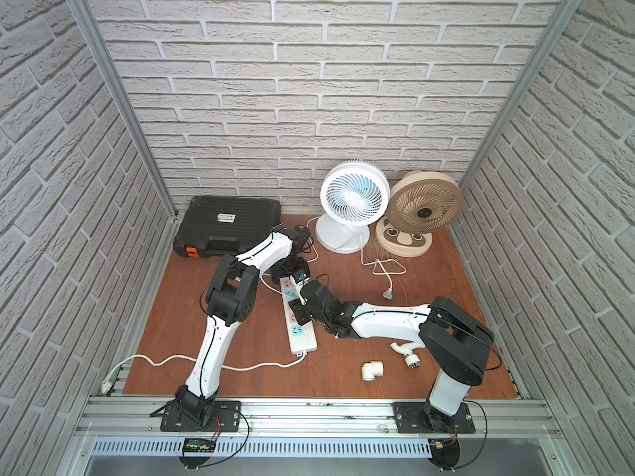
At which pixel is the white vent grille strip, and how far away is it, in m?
(226, 448), 0.718 m
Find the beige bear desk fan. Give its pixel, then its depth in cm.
(422, 204), 91.8 cm
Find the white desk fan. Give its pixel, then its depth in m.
(355, 194), 0.904 m
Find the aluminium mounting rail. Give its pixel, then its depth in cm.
(282, 418), 77.7 cm
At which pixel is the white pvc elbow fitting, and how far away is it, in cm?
(370, 370), 80.8 cm
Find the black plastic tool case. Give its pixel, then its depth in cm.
(210, 227), 109.9 cm
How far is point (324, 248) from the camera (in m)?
1.107
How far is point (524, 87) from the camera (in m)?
0.833
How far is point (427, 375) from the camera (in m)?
0.831
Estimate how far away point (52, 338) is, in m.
0.652
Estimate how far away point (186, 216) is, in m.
1.125
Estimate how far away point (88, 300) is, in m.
0.765
